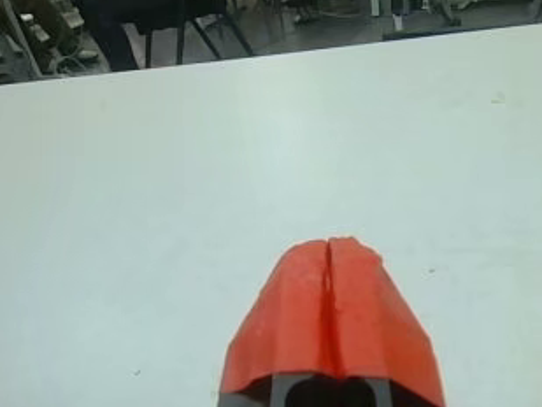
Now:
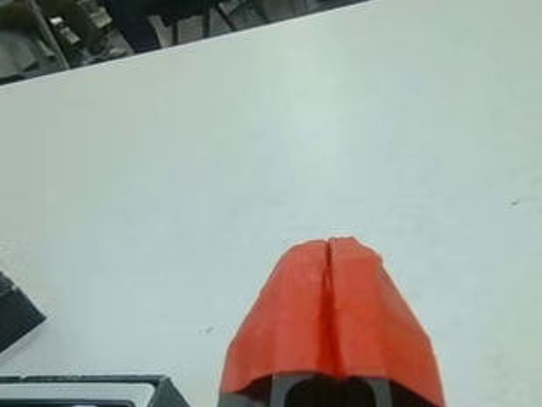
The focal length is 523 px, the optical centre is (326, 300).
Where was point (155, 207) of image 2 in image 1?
[100, 240]
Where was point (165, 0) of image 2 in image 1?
[141, 10]
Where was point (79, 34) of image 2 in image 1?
[50, 32]
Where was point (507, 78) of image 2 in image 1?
[445, 144]
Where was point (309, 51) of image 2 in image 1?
[269, 92]
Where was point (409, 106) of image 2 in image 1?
[354, 161]
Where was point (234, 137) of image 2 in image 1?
[186, 174]
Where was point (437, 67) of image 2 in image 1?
[384, 124]
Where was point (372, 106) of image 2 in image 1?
[320, 157]
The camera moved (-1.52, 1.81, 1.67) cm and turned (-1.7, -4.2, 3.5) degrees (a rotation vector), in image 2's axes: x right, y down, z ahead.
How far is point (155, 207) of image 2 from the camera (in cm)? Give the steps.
Match in image 1: (100, 240)
Lens distortion: small
Without the rotation = (100, 240) rotated by (1.7, 4.2, -3.5) degrees = (140, 239)
Disparity in y = 239 - 207 = 32 px
Pixels from centre = 239 - 300 = -61 px
Depth = (focal length * move down - pixels from centre * move ahead) / disparity = (523 * 1.81 - (-61) * 1.67) / 32 = (946.63 - (-101.87)) / 32 = 1048.5 / 32 = 32.8 cm
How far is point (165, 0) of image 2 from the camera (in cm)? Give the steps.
Match in image 1: (141, 10)
Lens distortion: small
Without the rotation = (141, 10) rotated by (1.7, 4.2, -3.5) degrees = (163, 7)
Disparity in y = 7 - 0 = 7 px, too small to triangulate
Depth by eye ~ 200.9 cm
